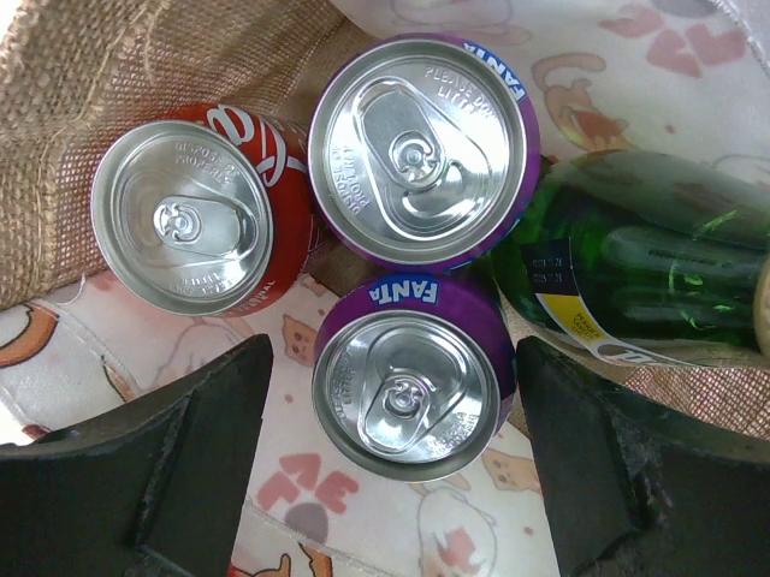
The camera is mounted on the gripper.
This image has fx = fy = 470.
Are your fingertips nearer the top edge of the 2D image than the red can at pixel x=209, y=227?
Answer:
No.
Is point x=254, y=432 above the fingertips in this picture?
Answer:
No.
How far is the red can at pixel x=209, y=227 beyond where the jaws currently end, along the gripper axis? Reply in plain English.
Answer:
About 1.2 cm along the axis.
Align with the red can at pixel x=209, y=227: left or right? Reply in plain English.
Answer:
The answer is left.
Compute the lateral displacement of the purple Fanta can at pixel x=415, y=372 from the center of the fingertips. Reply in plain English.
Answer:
0.6 cm to the right, roughly.
